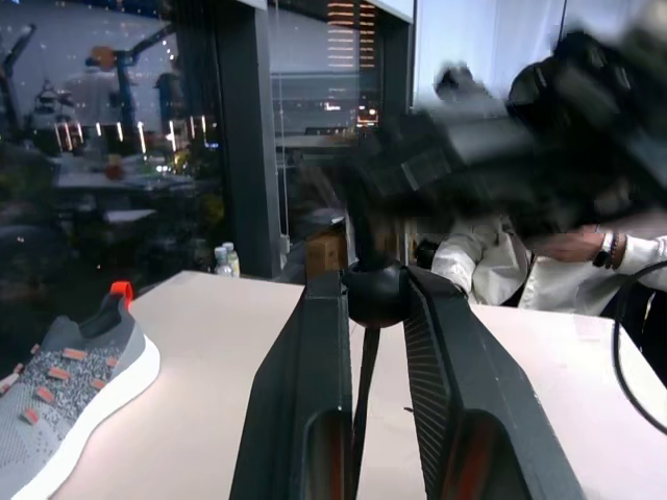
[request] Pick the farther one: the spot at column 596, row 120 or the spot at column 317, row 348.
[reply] The spot at column 596, row 120.
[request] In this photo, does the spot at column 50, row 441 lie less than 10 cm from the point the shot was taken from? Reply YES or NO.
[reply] NO.
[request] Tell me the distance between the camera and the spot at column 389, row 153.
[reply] Approximately 9.7 cm.
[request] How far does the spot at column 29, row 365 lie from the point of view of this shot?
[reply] Approximately 37.0 cm.
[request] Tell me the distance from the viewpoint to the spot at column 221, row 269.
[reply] Approximately 124.8 cm.
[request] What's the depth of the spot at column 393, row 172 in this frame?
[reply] Approximately 9.4 cm.
